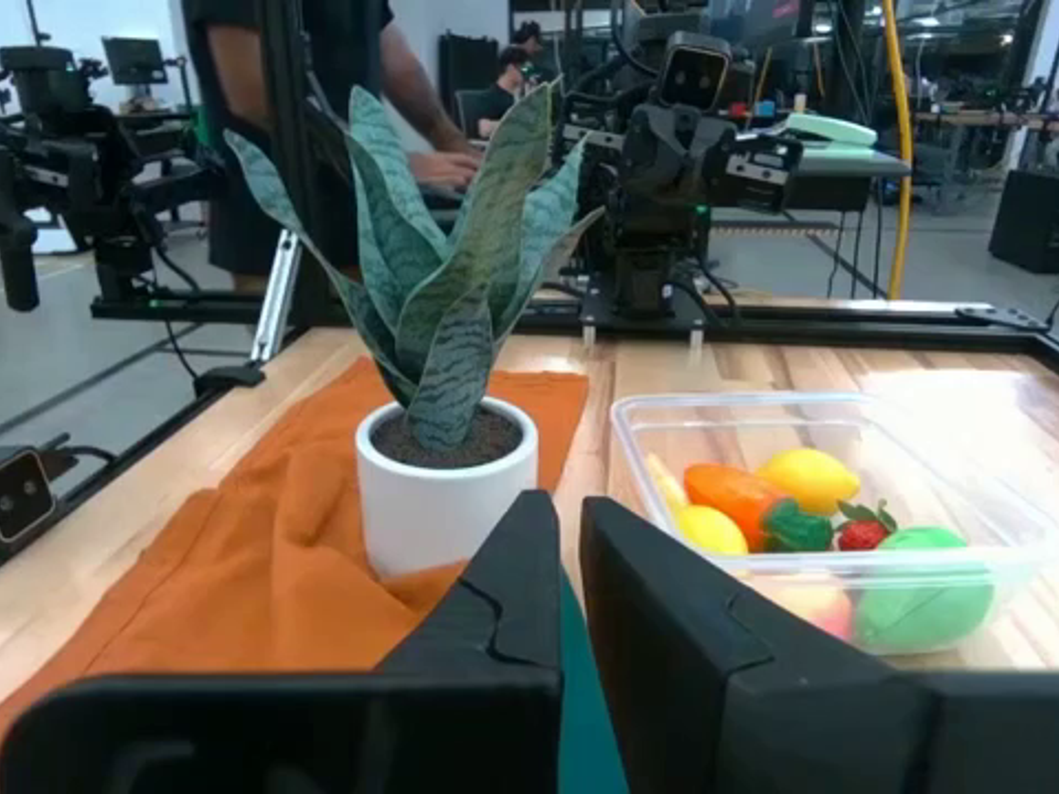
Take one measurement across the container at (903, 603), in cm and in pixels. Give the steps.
Actual size ≈ 19.6 cm
Edges: (665, 395), (1007, 600)
Apparent size = √((1007 - 665)² + (600 - 395)²) = 399 px
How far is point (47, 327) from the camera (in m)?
3.159
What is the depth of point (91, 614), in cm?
35.3
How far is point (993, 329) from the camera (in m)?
0.702
